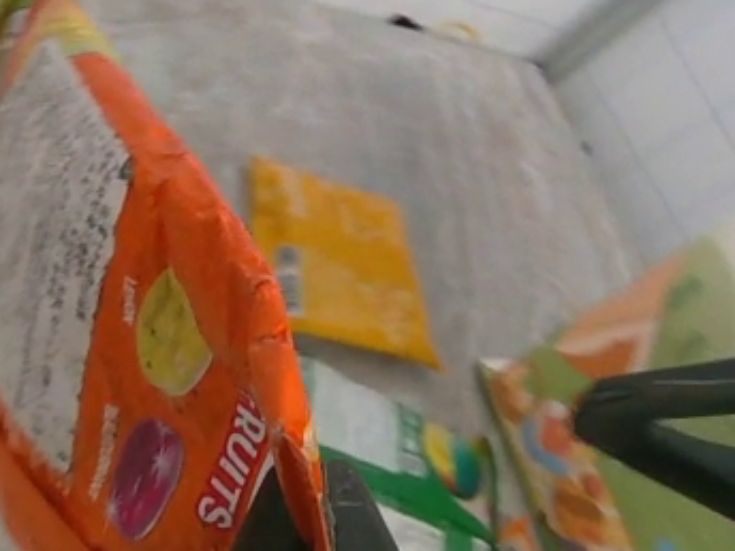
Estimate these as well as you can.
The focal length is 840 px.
Q1. What's the camera depth reading for the packet located at (122, 366) (millimeters)?
A1. about 112 millimeters

Q2. depth check: pixel (447, 391) beyond pixel (460, 532)?
A2. yes

Q3. Not the pixel distance, the real one: how far is pixel (501, 218) from the packet located at (122, 366) (millimeters)?
A3. about 635 millimeters

Q4. Camera-to-pixel (612, 218) range (millimeters)?
A4. about 873 millimeters

Q5. farther from camera: pixel (716, 210) or pixel (182, 43)?
A5. pixel (716, 210)

Q6. Quick one: depth of pixel (306, 517) (millimeters)?
A6. about 78 millimeters

Q7. is the camera less than 480 millimeters away from pixel (501, 218)
A7. no

